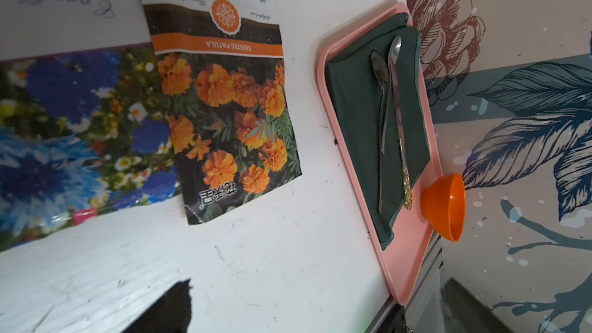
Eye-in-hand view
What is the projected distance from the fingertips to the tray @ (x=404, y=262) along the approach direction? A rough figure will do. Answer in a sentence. The tray @ (x=404, y=262) lies ahead of the gripper tips, along the gripper axis, by 0.24 m.
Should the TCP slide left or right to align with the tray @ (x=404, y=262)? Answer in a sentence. The lateral correction needed for the tray @ (x=404, y=262) is to the right.
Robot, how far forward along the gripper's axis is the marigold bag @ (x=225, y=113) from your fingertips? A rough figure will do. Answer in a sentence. Only counting the approach direction, the marigold bag @ (x=225, y=113) is forward of the fingertip plane by 0.12 m.
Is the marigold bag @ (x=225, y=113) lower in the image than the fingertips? No.
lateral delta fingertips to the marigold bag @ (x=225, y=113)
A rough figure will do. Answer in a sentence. Lining my fingers up with the marigold bag @ (x=225, y=113) takes a sideways move of 0.07 m left.
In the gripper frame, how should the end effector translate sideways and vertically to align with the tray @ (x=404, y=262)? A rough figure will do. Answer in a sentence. To line the gripper up with the tray @ (x=404, y=262) in its own frame, it should move 0.14 m right and 0.27 m down.
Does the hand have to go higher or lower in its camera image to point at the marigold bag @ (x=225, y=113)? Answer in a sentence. In the camera picture, the vertical way to aim at the marigold bag @ (x=225, y=113) is up.
